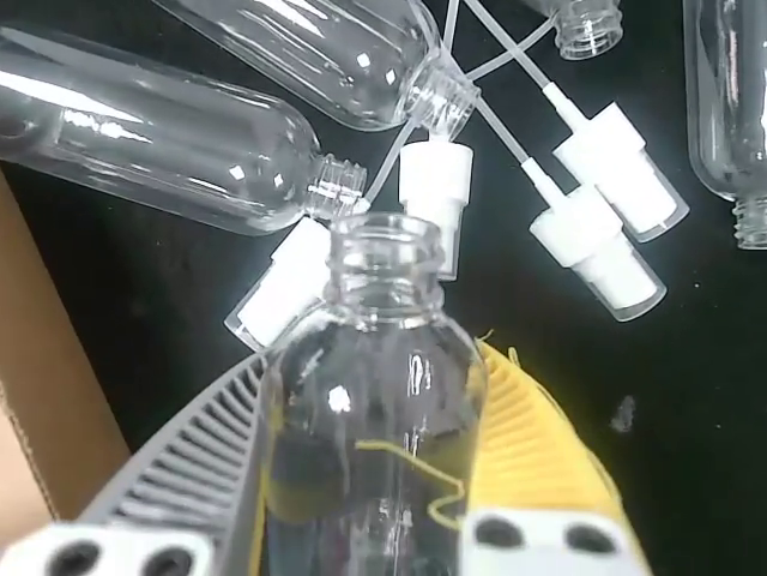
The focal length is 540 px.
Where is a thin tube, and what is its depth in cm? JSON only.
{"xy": [547, 27], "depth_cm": 19.5}
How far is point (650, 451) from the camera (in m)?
0.178
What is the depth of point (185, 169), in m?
0.168
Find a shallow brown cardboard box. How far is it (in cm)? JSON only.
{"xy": [62, 447], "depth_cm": 15.2}
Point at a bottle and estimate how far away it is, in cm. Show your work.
Position in the image: (219, 155)
Edges: (152, 205), (191, 74)
Size in the image = √((191 − 152)² + (205 − 74)²) = 137 px
Real size ≈ 4.4 cm
Depth = focal length × real size ÷ size in the image = 540 × 4.4 ÷ 137 = 17.3 cm
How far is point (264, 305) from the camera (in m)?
0.180
